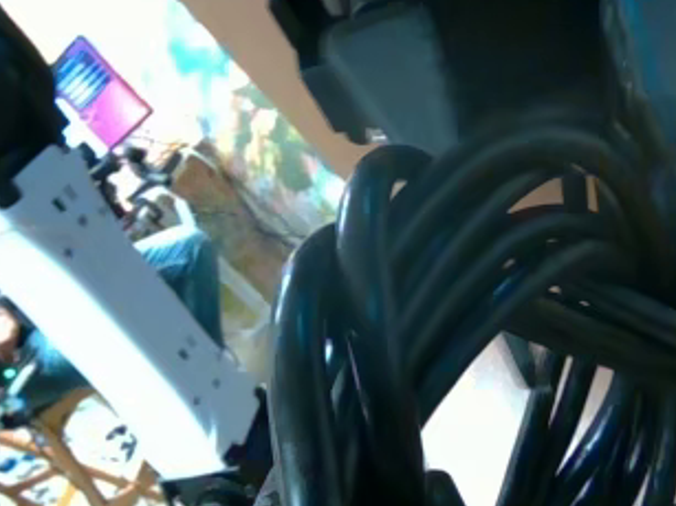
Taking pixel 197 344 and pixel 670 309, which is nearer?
pixel 670 309

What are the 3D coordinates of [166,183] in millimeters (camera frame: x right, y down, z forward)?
(-565, -229, 2411)

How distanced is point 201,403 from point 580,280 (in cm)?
32.0

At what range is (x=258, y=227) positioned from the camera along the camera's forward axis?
2544mm

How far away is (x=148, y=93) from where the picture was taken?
2463mm

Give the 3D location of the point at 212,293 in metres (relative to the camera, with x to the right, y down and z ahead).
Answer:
(-0.298, 0.098, 1.740)

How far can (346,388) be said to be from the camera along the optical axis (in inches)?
3.61

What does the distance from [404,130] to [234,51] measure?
0.788 meters

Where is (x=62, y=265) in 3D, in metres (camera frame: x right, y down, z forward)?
(-0.130, 0.006, 0.348)

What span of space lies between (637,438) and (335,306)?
0.071 metres

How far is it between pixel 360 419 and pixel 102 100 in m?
2.514

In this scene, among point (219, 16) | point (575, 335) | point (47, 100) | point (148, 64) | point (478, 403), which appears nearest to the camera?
point (575, 335)

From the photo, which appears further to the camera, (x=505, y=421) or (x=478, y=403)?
(x=478, y=403)

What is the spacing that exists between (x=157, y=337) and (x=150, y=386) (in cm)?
2.6

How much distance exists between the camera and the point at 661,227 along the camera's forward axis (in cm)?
12.2

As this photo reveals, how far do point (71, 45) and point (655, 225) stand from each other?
8.267 feet

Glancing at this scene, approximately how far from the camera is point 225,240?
2429 millimetres

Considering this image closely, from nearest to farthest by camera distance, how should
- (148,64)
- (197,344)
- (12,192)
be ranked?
(12,192)
(197,344)
(148,64)

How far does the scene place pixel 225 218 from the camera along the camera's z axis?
2485mm

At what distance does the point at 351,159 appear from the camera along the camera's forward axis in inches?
37.29

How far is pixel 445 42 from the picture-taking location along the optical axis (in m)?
0.154

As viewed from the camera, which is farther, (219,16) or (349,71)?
(219,16)

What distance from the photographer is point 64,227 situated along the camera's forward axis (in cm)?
35.3
